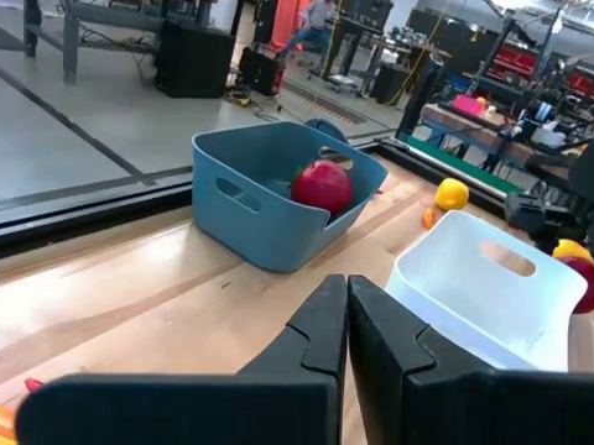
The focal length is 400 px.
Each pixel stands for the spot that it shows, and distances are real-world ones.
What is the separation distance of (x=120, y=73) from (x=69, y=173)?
2.006m

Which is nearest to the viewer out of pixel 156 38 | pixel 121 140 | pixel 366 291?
pixel 366 291

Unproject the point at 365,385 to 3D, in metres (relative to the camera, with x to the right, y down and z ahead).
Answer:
(0.014, 0.033, 0.081)

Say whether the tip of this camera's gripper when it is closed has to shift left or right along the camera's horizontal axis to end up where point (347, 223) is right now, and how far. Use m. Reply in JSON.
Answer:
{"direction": "right", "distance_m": 0.038}

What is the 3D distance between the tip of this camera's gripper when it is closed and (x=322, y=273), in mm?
273

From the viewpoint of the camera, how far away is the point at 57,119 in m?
2.555

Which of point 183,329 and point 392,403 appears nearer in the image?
point 392,403

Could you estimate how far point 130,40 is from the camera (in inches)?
148.53

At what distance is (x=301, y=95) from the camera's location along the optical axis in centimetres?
488.0

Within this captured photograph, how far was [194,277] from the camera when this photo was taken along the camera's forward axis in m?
0.324

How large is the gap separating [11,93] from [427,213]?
3.018m

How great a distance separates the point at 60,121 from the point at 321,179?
2651mm

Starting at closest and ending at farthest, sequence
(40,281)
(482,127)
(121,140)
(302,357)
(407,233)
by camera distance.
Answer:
(302,357) < (40,281) < (407,233) < (482,127) < (121,140)

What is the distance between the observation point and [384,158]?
77.8 centimetres

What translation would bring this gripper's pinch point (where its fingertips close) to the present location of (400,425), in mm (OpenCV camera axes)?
(1, 12, -48)

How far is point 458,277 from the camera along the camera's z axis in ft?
1.339

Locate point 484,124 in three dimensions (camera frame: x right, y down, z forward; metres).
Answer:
(0.843, -0.442, 1.765)

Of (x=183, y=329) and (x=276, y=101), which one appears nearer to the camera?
(x=183, y=329)

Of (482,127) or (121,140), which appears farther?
(121,140)

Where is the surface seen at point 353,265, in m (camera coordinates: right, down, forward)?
(0.058, 0.044, 0.410)

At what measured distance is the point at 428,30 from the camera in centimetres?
406.2

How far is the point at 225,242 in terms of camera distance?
362mm

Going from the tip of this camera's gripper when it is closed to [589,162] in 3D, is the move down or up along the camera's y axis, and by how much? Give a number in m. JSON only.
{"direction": "up", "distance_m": 0.069}

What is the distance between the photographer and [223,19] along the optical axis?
390.0cm

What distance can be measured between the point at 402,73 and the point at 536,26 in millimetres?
1465

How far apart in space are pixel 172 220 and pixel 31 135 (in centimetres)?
238.4

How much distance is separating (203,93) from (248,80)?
31.97 inches
